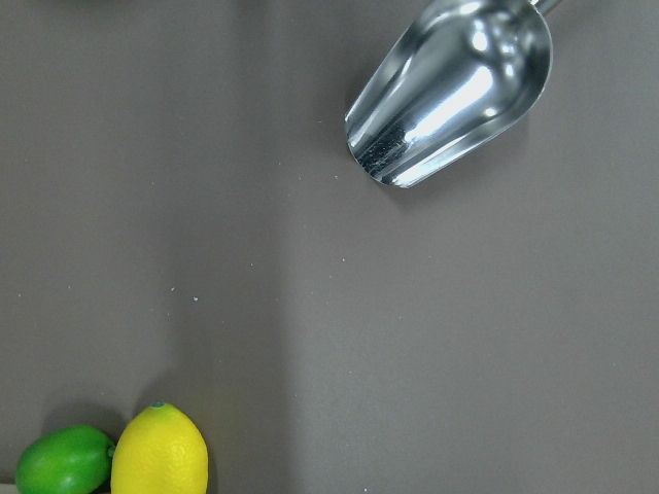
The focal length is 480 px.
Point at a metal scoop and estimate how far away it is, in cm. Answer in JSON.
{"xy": [465, 71], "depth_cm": 32.6}
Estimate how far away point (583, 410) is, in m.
0.36
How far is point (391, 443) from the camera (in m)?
0.37
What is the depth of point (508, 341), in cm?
35.8
